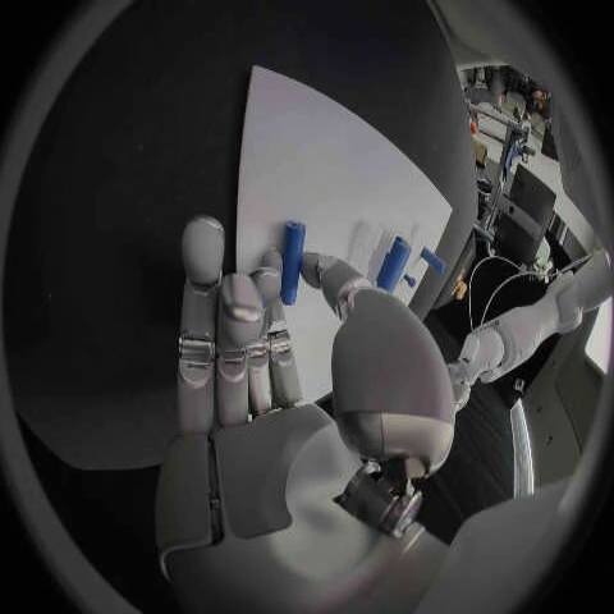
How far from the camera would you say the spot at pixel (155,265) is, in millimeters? 86 mm.
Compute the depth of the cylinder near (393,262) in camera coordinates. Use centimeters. 16.6 cm from the camera.
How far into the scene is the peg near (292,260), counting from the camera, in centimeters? Roughly 12.2 cm.
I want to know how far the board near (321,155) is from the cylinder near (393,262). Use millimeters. They're about 116 mm apart.
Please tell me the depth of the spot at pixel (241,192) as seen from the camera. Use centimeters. The camera is 9.0 cm from the spot at pixel (241,192).
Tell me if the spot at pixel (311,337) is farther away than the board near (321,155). yes
